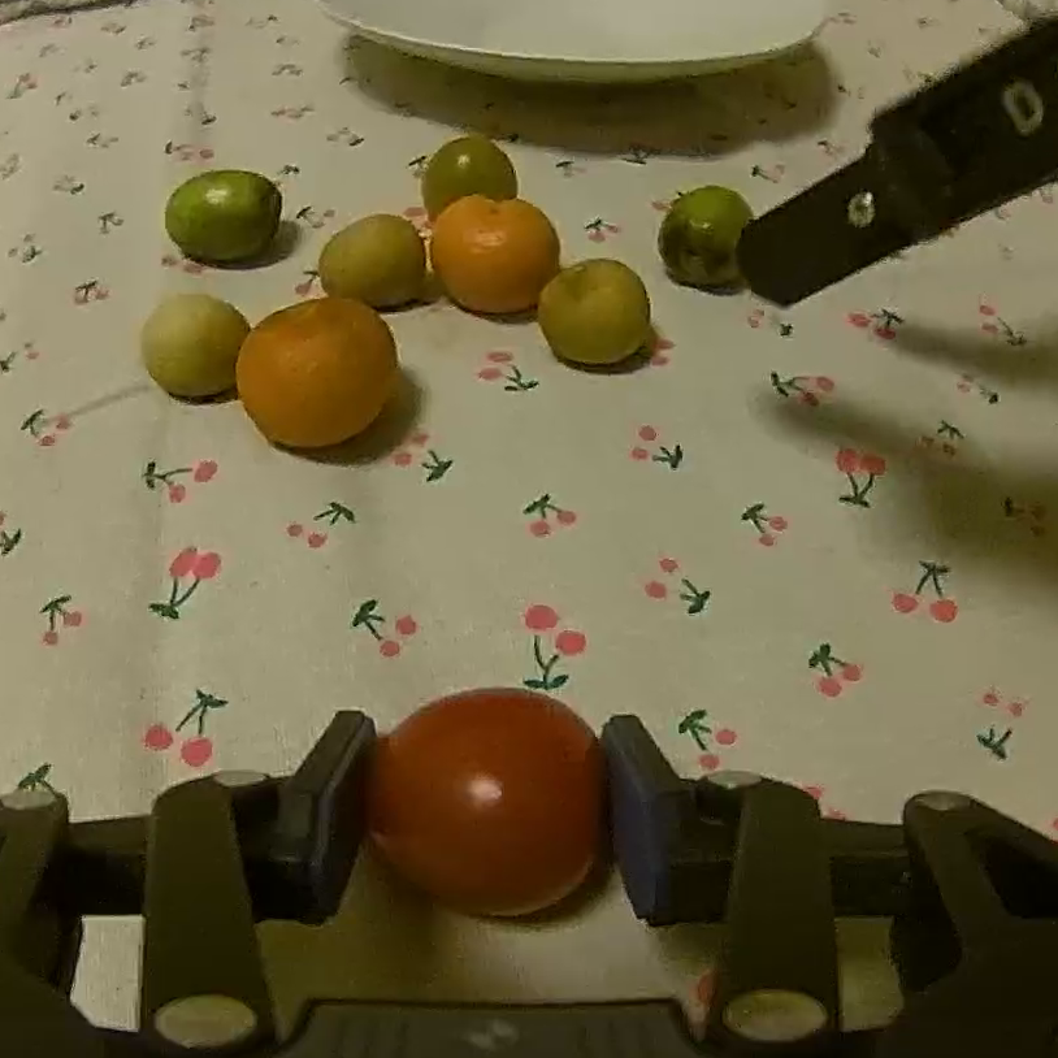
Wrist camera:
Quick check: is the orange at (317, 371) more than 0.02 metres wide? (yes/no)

Yes

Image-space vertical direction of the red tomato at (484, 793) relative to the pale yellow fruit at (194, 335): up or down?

Down

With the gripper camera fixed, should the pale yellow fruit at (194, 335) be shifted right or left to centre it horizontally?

Right

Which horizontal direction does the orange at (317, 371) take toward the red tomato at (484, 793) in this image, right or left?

Right

